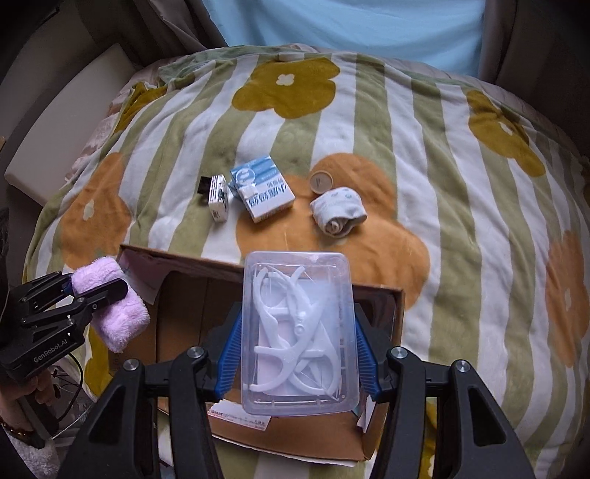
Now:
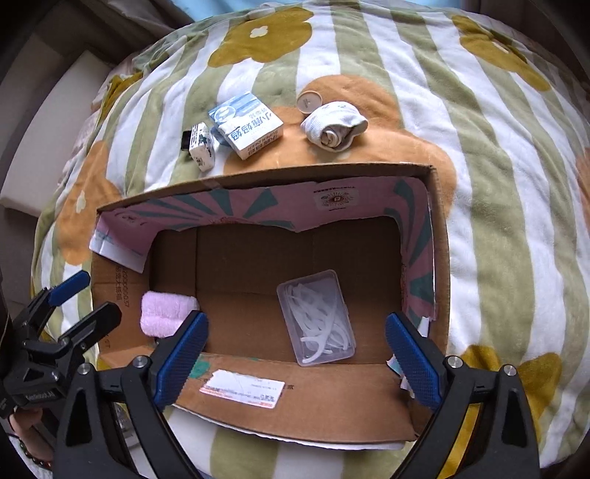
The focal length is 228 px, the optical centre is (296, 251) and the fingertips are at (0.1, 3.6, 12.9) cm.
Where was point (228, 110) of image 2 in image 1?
[248, 173]
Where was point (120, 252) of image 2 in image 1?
[136, 284]
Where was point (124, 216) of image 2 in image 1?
[144, 255]
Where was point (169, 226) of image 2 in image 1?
[183, 270]
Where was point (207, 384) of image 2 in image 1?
[210, 408]
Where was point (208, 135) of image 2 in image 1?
[225, 188]
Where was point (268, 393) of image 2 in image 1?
[260, 420]
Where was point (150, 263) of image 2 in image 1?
[160, 298]
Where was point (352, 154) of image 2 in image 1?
[348, 241]
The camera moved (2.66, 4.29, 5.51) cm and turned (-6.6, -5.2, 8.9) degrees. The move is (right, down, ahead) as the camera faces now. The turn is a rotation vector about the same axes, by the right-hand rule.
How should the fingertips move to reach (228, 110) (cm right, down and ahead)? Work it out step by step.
Match in image 1: (248, 173)
Lens distortion: too large to triangulate
Estimated depth ≈ 23.8 cm
Right of the camera ≈ -8.6 cm
Down from the camera ≈ -17.9 cm
Offset = (right, down, depth) − fingertips = (-8.6, -17.9, 23.8) − (0.1, 3.6, 12.9) = (-8.7, -21.5, 10.9) cm
Would the fingertips close on that exact spot? no
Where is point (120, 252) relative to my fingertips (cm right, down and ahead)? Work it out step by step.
Match in image 1: (136, 284)
Lens distortion: too large to triangulate
Estimated depth ≈ 19.8 cm
Right of the camera ≈ -19.6 cm
Down from the camera ≈ 0.1 cm
Offset = (right, down, depth) − fingertips = (-19.6, 0.1, 19.8) − (0.1, 3.6, 12.9) = (-19.7, -3.5, 6.9) cm
Would the fingertips close on that exact spot? no
